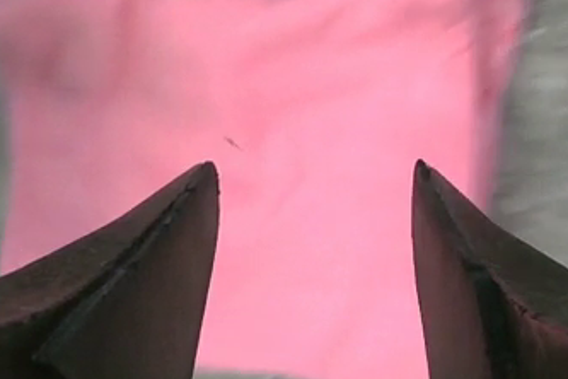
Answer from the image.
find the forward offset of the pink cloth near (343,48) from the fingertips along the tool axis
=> Close to 11 centimeters.
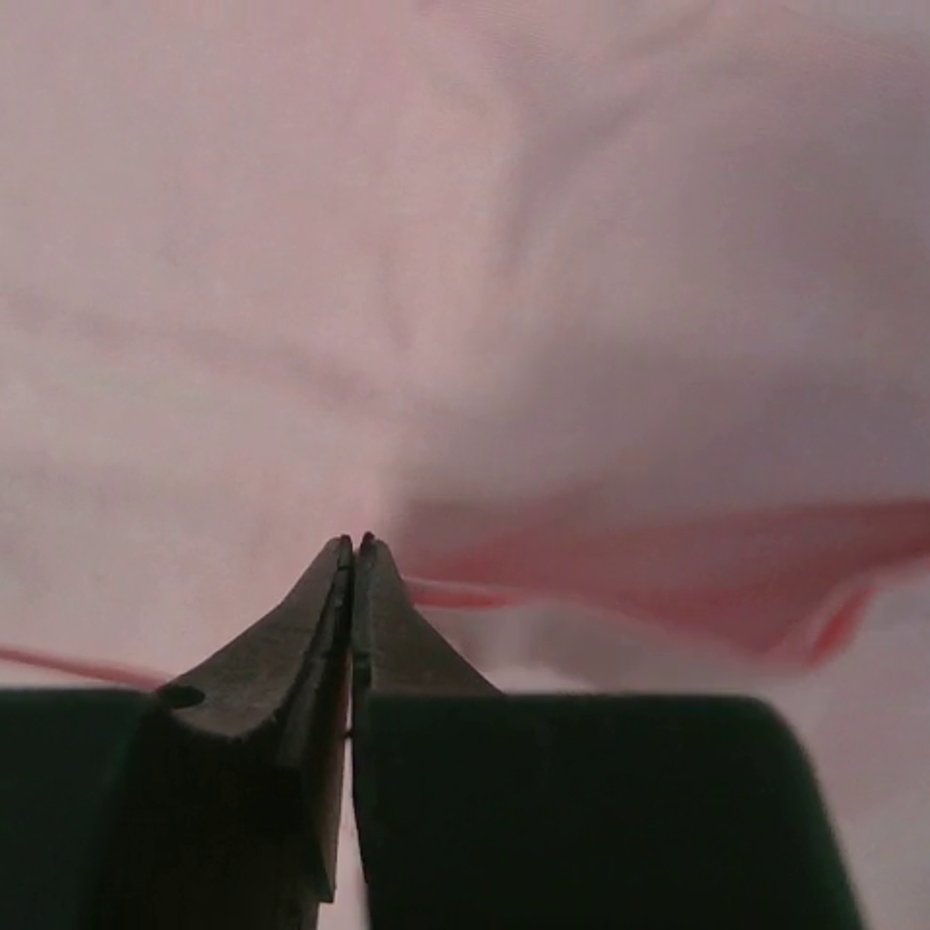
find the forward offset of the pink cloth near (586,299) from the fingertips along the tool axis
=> Close to 4 centimeters.
